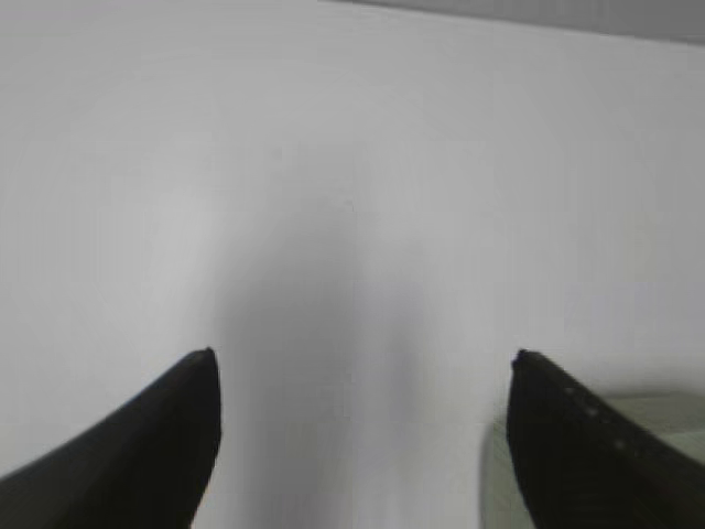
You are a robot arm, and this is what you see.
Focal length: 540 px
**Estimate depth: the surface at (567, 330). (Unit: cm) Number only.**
34.9

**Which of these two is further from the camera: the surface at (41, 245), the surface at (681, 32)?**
surface at (681, 32)

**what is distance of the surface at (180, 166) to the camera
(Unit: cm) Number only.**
31.4

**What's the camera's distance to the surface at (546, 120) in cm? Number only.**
35.3

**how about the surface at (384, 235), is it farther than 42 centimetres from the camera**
no

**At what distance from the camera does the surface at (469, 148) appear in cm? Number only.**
34.3

